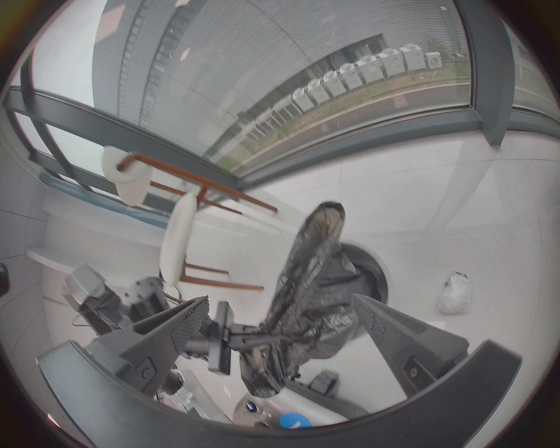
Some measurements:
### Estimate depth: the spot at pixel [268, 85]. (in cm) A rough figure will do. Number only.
41

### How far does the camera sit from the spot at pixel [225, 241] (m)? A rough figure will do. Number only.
1.10

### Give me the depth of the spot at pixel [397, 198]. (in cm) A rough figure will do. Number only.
42

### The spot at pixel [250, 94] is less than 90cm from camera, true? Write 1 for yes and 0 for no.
1

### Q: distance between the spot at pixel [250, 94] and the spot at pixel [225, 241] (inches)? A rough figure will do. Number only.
37

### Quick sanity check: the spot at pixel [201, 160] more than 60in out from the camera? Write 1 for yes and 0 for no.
0

